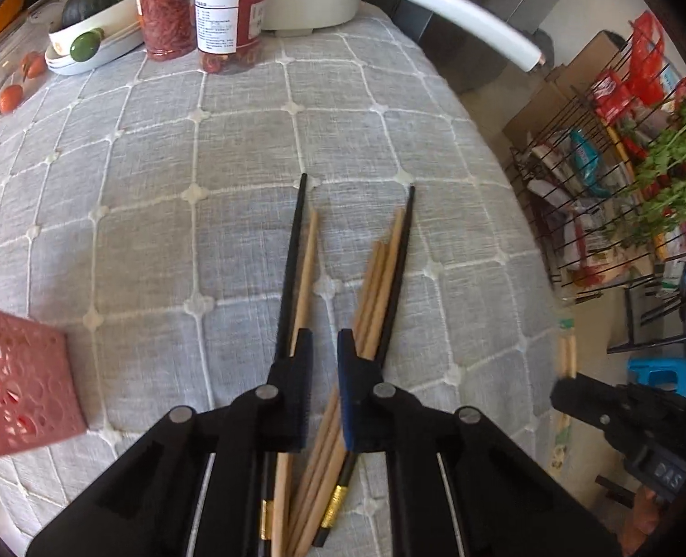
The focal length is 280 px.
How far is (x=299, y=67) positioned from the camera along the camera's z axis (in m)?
0.194

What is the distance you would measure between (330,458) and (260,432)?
8.3 centimetres

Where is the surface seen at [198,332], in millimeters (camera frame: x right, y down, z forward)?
(-76, 29, 131)

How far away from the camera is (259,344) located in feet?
0.455

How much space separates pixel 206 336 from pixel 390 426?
0.107 m

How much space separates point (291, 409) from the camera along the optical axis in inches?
2.99

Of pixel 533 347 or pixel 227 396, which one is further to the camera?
pixel 533 347

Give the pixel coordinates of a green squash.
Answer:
(84, 48)

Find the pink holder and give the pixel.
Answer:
(23, 377)

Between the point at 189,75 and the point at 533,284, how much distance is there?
1.141 ft

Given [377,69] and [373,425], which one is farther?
[377,69]

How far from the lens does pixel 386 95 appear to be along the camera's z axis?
209 mm

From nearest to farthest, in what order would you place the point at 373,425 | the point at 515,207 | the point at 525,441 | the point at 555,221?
the point at 373,425, the point at 525,441, the point at 515,207, the point at 555,221

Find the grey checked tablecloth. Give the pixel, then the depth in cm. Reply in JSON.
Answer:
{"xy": [155, 209], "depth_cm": 13.8}

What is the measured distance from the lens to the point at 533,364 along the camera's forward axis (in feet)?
0.581

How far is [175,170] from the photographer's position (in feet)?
0.483

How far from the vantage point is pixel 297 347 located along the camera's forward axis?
0.105 m

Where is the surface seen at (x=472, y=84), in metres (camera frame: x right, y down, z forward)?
(0.471, -0.671, 0.724)

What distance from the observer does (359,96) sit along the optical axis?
20.0 cm

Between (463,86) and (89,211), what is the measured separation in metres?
0.995
